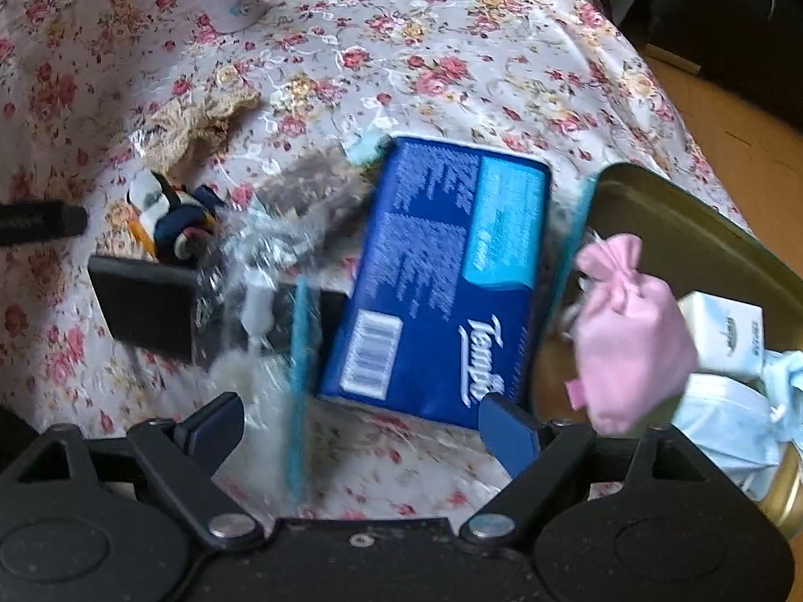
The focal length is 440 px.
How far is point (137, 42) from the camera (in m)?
0.363
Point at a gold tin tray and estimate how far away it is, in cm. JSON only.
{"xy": [694, 247], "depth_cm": 26.6}
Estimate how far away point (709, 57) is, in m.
0.666
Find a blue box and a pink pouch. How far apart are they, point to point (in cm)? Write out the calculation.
Blue box: pixel (434, 332), depth ≈ 20.8 cm
Pink pouch: pixel (634, 349), depth ≈ 20.8 cm
Offset in the image plane ≈ 11.5 cm
Depth offset = 20.8 - 20.8 = 0.0 cm
Distance = √(offset in the image plane² + depth offset²) = √(11.5² + 0.0²) = 11.5 cm
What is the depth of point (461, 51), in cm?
33.7
